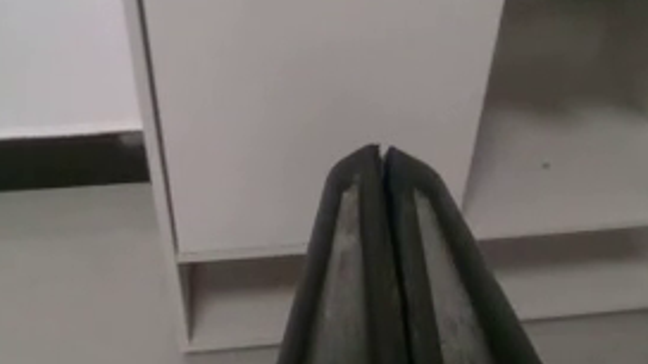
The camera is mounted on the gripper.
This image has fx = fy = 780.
(1) I'm checking: point (125,286) further than 40 centimeters from the camera? Return JSON.
Solution: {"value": true}
(2) Quick one: depth of point (167,105) in cm? Round it. Return JSON.
Solution: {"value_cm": 57}
(3) Say the depth of point (217,36). I need it in cm. Round it. Return JSON.
Solution: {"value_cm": 54}
(4) What's the distance from my viewpoint to point (53,67) in cm? Round it. Return JSON.
Solution: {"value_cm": 88}
(5) Determine the distance from point (53,67) to point (511,184). I need it in cm. Round it. Return JSON.
Solution: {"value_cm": 52}
(6) Which sits in front relative to the camera, point (511,184) or point (227,63)? Return JSON.
Solution: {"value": "point (227,63)"}
